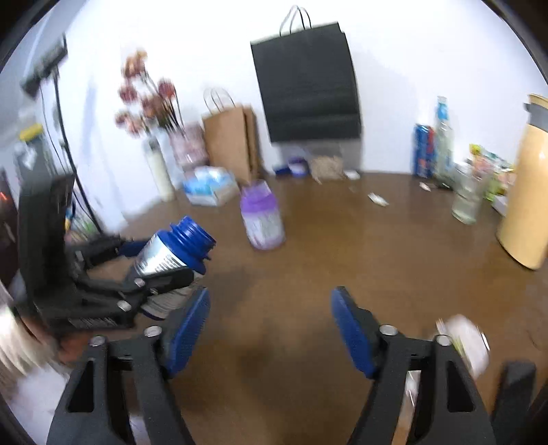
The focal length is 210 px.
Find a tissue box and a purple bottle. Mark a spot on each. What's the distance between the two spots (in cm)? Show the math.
Tissue box: pixel (211, 187), depth ≈ 54.7 cm
Purple bottle: pixel (262, 219), depth ≈ 33.5 cm
Difference in the image plane ≈ 18.0 cm
Depth difference = 54.7 − 33.5 = 21.2 cm
Distance = √(difference in the image plane² + depth difference²) = √(18.0² + 21.2²) = 27.8 cm
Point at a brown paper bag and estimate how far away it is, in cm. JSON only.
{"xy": [233, 140], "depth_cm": 62.3}
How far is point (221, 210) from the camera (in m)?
0.536
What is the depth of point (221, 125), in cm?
62.0
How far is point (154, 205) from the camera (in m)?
0.698
